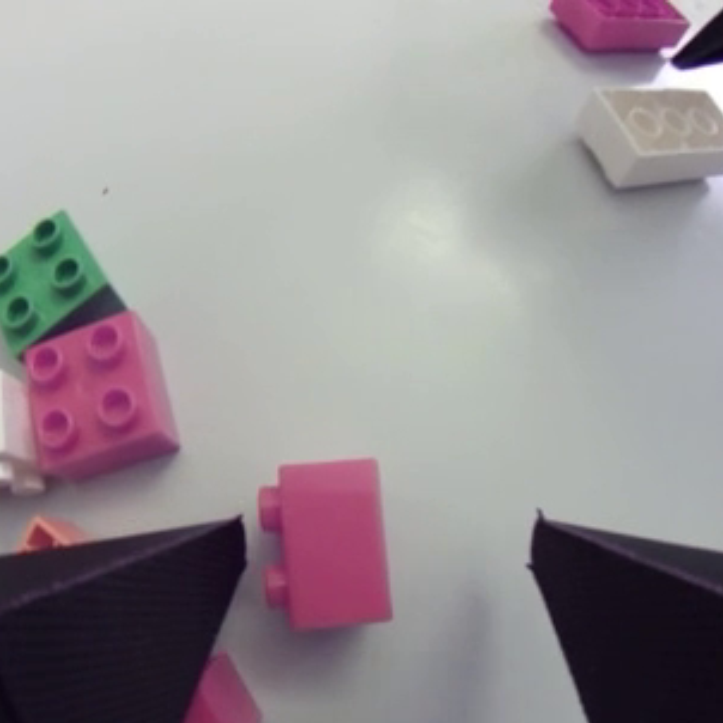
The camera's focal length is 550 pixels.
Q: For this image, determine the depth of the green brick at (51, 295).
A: 0.118 m
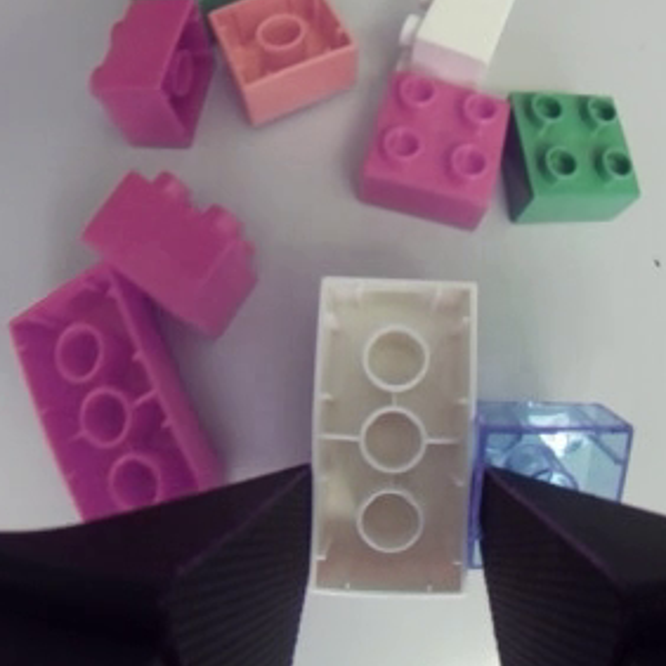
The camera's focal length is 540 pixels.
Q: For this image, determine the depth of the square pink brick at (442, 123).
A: 0.124 m
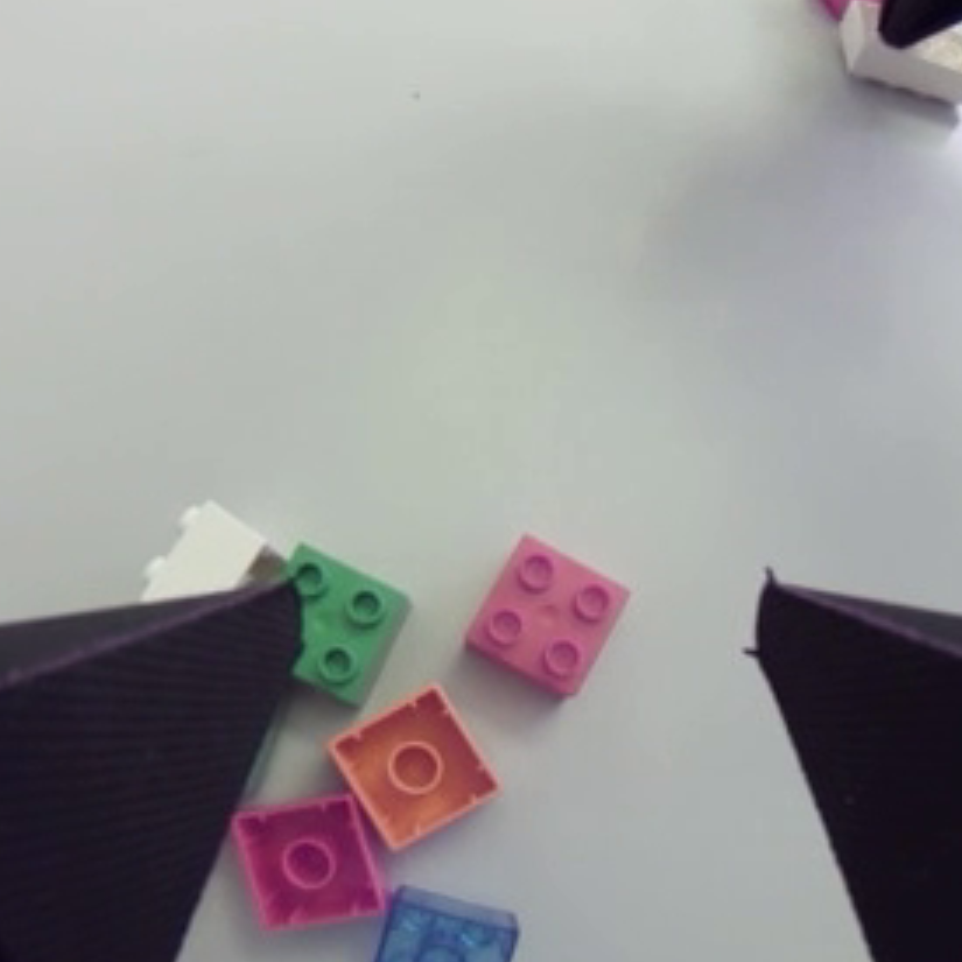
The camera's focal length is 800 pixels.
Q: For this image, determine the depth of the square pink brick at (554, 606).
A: 0.193 m
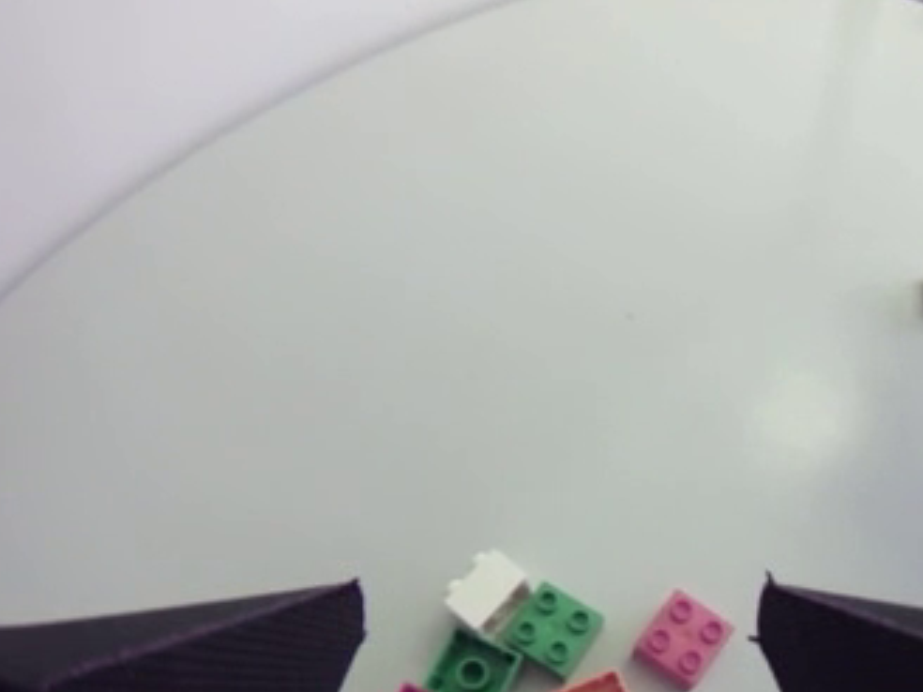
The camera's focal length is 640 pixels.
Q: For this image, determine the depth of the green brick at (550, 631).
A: 0.259 m
